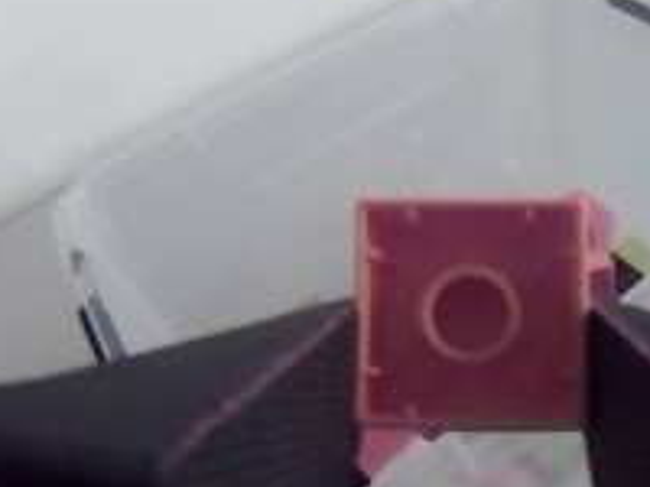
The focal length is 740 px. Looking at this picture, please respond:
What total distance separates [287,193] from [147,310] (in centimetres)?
8.3

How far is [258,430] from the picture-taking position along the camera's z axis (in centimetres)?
6.6

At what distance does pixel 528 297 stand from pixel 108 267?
0.739 ft

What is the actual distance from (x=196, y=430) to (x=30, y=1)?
52.6 cm

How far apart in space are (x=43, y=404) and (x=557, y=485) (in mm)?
326

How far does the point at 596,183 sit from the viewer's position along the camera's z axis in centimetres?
40.2

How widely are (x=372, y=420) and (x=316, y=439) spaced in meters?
0.02

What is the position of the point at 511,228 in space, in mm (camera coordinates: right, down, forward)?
(25, -2, 98)

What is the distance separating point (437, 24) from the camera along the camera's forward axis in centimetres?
33.2

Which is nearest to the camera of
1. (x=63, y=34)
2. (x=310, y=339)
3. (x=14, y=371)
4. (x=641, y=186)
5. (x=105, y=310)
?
(x=310, y=339)

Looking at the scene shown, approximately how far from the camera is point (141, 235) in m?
0.31

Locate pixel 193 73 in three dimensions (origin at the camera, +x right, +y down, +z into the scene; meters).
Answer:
(-0.114, -0.140, 0.607)

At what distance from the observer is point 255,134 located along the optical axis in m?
0.32

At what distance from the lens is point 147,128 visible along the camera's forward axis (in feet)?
2.01

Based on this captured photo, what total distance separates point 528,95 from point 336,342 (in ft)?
1.06

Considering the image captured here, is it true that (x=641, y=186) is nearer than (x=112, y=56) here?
Yes

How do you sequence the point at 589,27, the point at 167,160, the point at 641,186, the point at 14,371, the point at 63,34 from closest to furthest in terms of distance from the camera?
the point at 167,160 → the point at 589,27 → the point at 641,186 → the point at 14,371 → the point at 63,34

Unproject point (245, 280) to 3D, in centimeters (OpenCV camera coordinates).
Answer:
(-3.8, 1.8, 35.0)

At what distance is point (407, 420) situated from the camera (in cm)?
10.1

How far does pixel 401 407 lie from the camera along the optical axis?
0.10 meters

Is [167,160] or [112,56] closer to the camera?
[167,160]

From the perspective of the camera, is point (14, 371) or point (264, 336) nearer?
point (264, 336)

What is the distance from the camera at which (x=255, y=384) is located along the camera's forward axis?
0.07 metres
